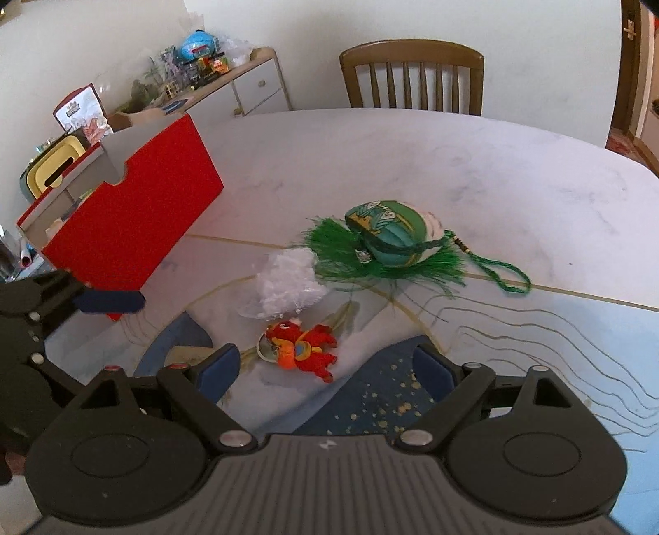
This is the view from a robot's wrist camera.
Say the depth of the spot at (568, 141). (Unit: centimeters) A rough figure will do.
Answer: 29cm
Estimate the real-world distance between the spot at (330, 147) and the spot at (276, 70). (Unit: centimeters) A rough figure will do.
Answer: 90cm
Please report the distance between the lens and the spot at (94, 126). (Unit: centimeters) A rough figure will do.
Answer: 54cm
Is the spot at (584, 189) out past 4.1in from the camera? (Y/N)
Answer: Y
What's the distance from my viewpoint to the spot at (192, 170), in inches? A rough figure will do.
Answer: 12in
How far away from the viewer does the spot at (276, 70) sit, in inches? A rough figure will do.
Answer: 38in
